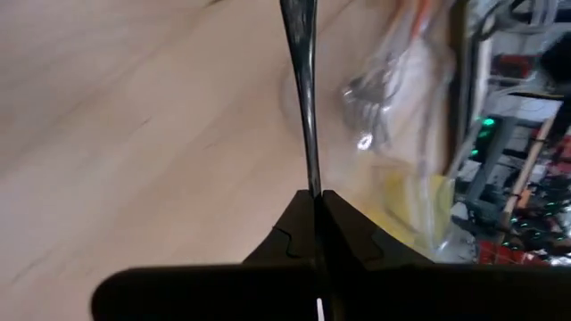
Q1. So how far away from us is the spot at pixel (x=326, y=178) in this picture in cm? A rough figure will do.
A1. 28 centimeters

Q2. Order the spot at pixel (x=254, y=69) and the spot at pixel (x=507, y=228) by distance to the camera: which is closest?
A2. the spot at pixel (x=254, y=69)

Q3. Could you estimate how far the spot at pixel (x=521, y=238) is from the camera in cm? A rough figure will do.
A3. 294 centimeters

